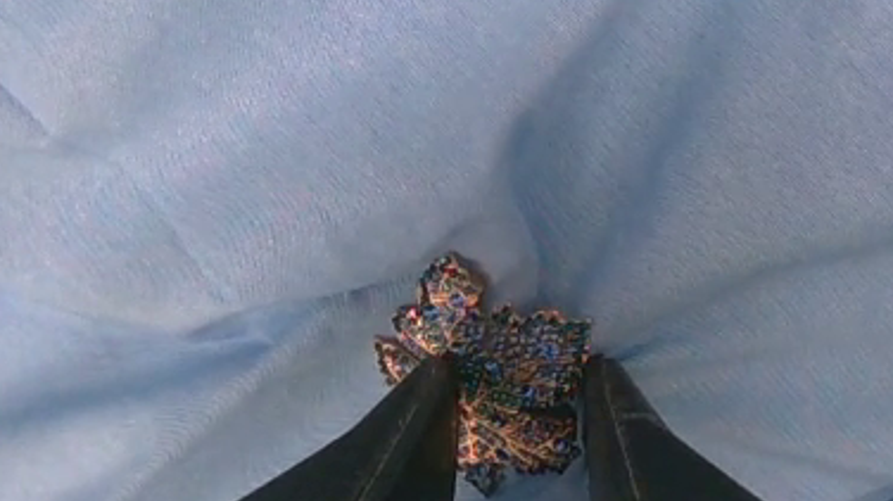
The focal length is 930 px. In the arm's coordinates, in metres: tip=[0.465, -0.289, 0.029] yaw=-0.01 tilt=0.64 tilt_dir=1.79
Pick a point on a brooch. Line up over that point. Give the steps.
Brooch: pixel (518, 366)
Where the gripper would land: (519, 377)
Offset right in the image ~ 0.001 m
Offset up in the image ~ 0.004 m
Image right, in the arm's axes = (cos(yaw), sin(yaw)) = (cos(-0.01), sin(-0.01)) = (1.000, -0.010)
Image up, in the arm's axes = (-sin(yaw), cos(yaw)) = (0.010, 1.000)
Move = offset right * image right + offset up * image up = 0.001 * (1.000, -0.010) + 0.004 * (0.010, 1.000) = (0.001, 0.004) m
Goal = tip + move = (0.465, -0.289) + (0.001, 0.004) = (0.466, -0.285) m
Distance to move = sqrt(0.001**2 + 0.004**2) = 0.004 m
Lined up already (within 0.02 m)? 0.004 < 0.02, so yes
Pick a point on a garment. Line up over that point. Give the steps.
Garment: pixel (841, 60)
Where the gripper would land: (519, 377)
Offset right in the image ~ 0.046 m
Offset up in the image ~ 0.050 m
Image right, in the arm's axes = (cos(yaw), sin(yaw)) = (cos(-0.01), sin(-0.01)) = (1.000, -0.010)
Image up, in the arm's axes = (-sin(yaw), cos(yaw)) = (0.010, 1.000)
Move = offset right * image right + offset up * image up = 0.046 * (1.000, -0.010) + 0.050 * (0.010, 1.000) = (0.046, 0.050) m
Goal = tip + move = (0.465, -0.289) + (0.046, 0.050) = (0.511, -0.239) m
Distance to move = sqrt(0.046**2 + 0.050**2) = 0.068 m
Lined up already (within 0.02 m)? 0.068 >= 0.02, so no
